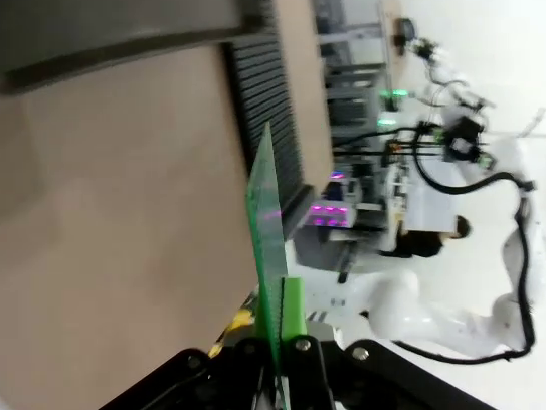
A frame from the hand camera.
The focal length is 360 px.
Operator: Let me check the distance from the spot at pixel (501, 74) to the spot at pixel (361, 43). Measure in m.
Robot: 1.65 m.
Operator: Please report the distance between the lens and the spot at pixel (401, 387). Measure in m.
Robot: 0.09 m.
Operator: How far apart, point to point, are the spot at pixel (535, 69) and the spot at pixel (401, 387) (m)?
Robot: 4.46 m.
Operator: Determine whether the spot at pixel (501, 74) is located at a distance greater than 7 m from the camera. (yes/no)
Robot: No.
